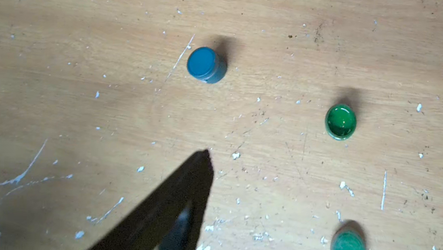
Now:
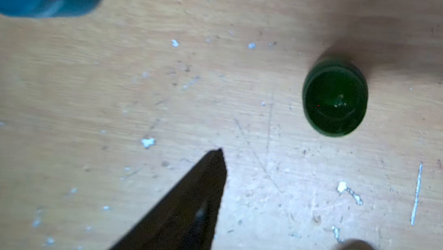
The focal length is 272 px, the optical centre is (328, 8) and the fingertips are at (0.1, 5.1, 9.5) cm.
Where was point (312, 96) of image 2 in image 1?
[330, 119]
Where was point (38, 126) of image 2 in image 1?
[174, 144]
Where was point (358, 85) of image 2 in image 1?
[353, 118]
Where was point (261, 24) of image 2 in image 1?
[303, 91]
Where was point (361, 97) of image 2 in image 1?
[354, 124]
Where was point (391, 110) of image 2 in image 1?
[368, 139]
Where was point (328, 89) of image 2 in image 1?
[337, 116]
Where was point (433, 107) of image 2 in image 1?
[390, 137]
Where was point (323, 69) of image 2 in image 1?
[335, 109]
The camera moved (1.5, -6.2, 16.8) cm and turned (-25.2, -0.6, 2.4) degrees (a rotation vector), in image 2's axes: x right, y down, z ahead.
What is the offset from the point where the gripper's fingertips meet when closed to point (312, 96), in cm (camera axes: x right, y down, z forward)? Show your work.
Match in image 1: (330, 119)
Lens distortion: small, but non-square pixels can throw off triangulation
Depth ~ 12.7 cm
Right of the camera ~ -0.7 cm
Down from the camera ~ 3.8 cm
From the fingertips = (right, down, depth) - fingertips = (-0.7, 3.8, 12.7) - (0.1, 5.1, 9.5) = (-0.8, -1.3, 3.2) cm
Would closing now pinch that exact spot? no
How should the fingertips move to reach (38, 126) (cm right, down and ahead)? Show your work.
Match in image 1: (174, 144)
Lens distortion: small
Without the rotation = (174, 144) rotated by (25.2, 0.6, -2.4) degrees = (197, 20)
Disparity in x = 197 - 38 = 159 px
Pixels from centre = 197 - 328 = -131 px
Depth = (focal length * move right - pixels from centre * move ahead) / disparity = (272 * 1.5 - (-131) * 16.8) / 159 = (408 - (-2200.8)) / 159 = 2608.8 / 159 = 16.4 cm
Right of the camera ~ -17.6 cm
Down from the camera ~ 6.6 cm
From the fingertips = (right, down, depth) - fingertips = (-17.6, 6.6, 16.4) - (0.1, 5.1, 9.5) = (-17.7, 1.5, 6.9) cm
Would closing now pinch that exact spot? no
